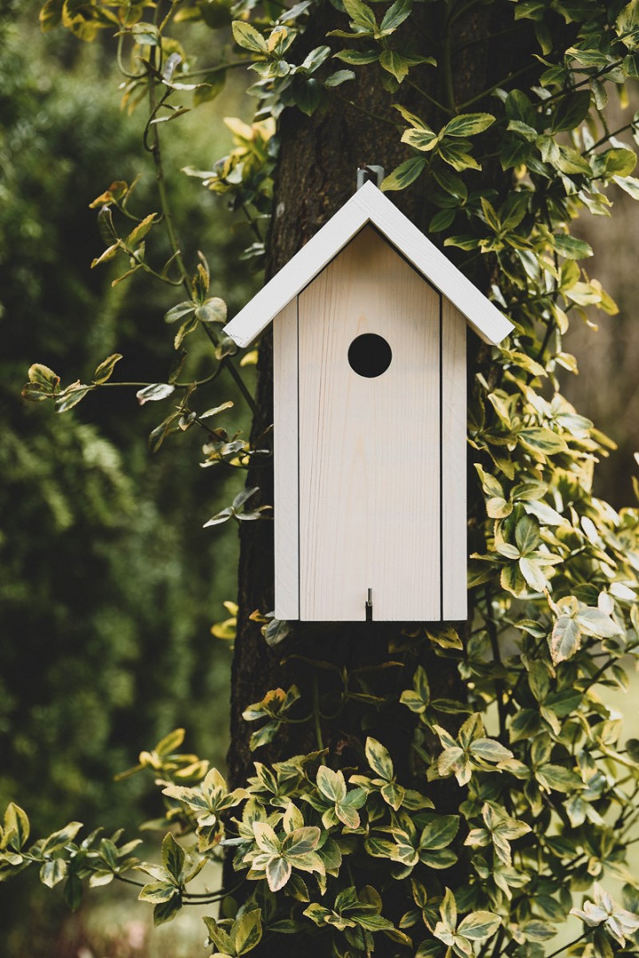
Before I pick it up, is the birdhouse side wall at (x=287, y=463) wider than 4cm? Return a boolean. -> false
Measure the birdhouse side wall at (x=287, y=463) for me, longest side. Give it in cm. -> About 23cm, I think.
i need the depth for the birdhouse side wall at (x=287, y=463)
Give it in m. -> 0.96m.
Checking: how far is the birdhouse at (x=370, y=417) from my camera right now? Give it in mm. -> It's 964mm away.
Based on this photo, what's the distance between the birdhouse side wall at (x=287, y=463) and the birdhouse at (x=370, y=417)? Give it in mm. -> Just about 71mm.
